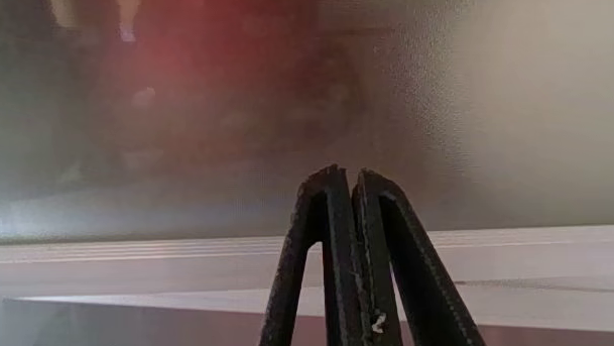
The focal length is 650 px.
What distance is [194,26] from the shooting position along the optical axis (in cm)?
28.2

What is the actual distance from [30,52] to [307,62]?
0.124m

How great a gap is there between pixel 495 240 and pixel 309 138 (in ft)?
0.376

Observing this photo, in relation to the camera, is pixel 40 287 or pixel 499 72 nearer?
pixel 499 72

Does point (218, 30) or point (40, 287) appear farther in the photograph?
point (40, 287)

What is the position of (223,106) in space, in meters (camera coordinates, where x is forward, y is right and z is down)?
(0.306, -0.039, -0.030)

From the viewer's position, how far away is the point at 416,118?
11.89 inches

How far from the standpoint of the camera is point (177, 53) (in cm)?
29.1

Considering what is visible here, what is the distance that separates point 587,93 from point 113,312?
283 millimetres

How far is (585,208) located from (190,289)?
8.36 inches

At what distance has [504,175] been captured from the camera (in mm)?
319

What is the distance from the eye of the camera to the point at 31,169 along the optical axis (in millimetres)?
335

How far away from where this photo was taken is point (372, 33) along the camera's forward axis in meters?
0.279

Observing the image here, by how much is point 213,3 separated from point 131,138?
0.084 meters

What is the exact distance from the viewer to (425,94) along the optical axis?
295 millimetres

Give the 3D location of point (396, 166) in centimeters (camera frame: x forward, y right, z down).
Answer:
(31.9, 4.3, -0.2)

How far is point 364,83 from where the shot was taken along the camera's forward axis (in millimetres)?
293

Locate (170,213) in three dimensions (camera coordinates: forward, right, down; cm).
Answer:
(34.3, -7.2, 2.2)

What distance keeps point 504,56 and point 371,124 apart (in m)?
0.065

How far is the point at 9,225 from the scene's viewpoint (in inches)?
13.83
